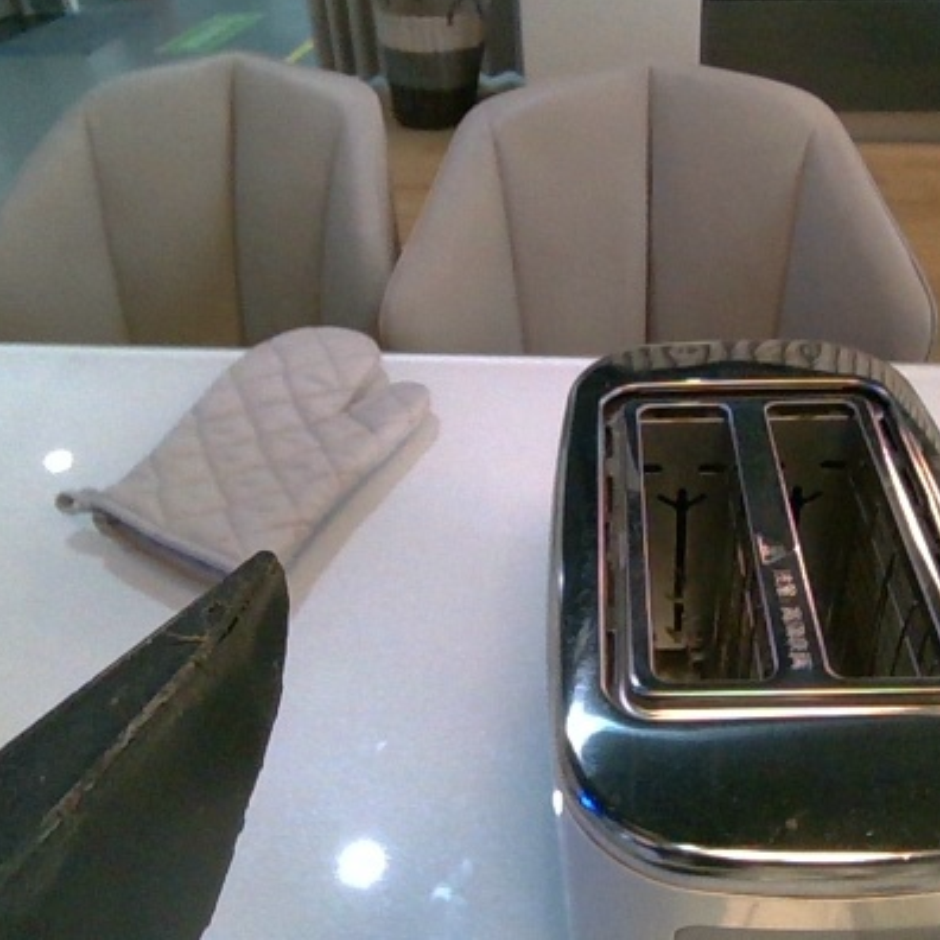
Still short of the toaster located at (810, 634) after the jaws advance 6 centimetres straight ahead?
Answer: Yes.
